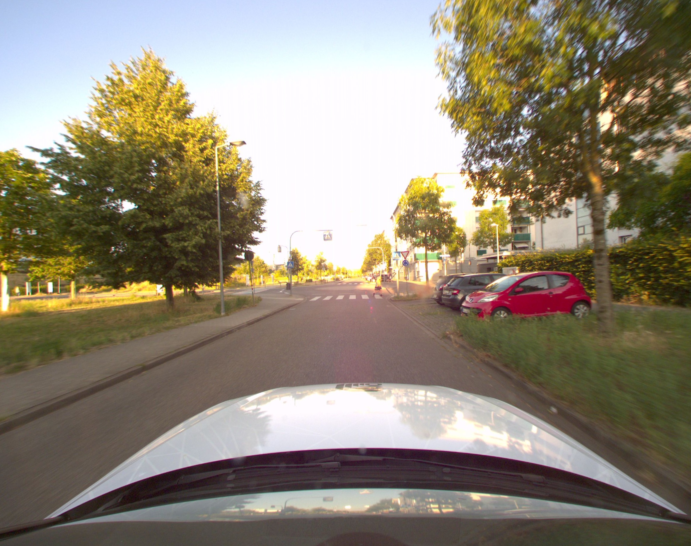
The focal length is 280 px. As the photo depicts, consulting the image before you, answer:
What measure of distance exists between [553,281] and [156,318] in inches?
548

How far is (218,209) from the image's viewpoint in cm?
1370

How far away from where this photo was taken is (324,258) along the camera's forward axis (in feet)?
194

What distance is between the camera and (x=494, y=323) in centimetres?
607

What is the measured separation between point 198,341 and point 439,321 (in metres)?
7.10

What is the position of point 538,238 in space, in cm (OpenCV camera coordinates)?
(1831, -318, 2628)

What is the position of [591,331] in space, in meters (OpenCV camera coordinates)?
(4.98, 1.17, 5.55)

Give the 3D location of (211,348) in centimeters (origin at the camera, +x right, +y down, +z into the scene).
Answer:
(-324, 180, 700)

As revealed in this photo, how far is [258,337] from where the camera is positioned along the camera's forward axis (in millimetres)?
7955

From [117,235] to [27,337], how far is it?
163 inches

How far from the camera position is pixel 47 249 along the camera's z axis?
50.7 feet

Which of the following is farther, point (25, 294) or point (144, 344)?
point (25, 294)

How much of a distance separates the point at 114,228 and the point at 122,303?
14.8 metres

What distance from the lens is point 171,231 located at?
12.8 m

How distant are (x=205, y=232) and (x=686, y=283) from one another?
16014mm

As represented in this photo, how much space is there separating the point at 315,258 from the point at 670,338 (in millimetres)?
54969

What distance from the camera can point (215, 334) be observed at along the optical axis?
8.22m

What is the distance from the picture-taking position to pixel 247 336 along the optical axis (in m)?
8.20

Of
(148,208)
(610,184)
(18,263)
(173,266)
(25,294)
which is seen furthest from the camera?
(25,294)

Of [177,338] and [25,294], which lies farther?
[25,294]

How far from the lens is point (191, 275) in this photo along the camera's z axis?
12.6 meters

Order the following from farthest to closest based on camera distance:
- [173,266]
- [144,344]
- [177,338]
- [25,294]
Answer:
[25,294] > [173,266] > [177,338] > [144,344]
